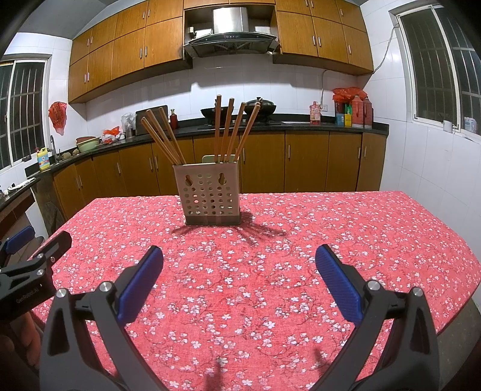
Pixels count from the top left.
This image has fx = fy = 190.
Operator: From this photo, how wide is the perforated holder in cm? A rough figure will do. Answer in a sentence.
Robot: From the image, the width of the perforated holder is estimated at 13 centimetres.
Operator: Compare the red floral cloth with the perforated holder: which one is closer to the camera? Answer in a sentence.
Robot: Of the red floral cloth and the perforated holder, nearest the camera position is the red floral cloth.
